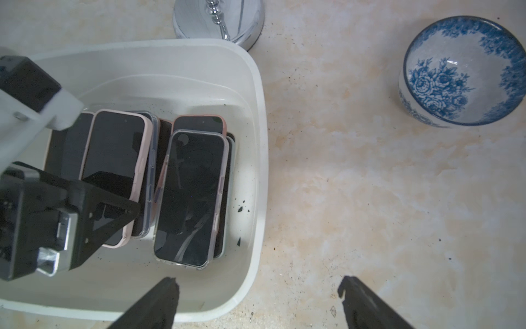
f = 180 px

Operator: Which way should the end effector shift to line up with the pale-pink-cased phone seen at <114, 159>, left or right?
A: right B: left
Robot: B: left
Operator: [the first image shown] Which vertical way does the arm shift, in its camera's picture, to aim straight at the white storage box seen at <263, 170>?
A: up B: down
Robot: A: up
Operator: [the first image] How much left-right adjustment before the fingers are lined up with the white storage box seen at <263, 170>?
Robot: right 0.2cm
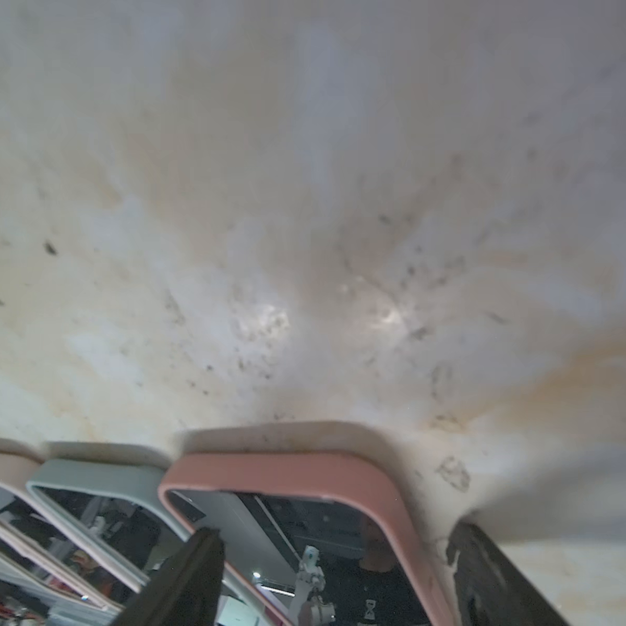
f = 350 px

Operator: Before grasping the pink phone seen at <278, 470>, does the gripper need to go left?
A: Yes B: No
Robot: A: Yes
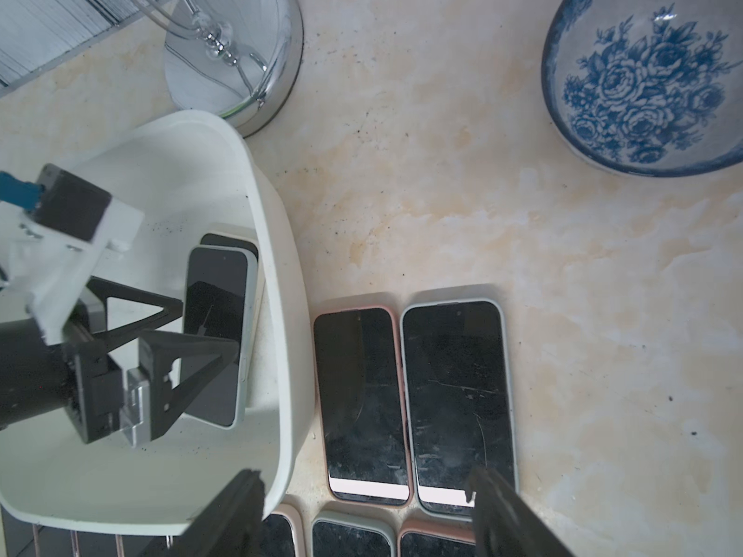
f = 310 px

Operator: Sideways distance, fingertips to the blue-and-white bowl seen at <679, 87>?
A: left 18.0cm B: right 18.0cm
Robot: B: right 18.0cm
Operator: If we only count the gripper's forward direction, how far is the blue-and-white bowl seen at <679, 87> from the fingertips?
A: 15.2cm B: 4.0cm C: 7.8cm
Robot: A: 15.2cm
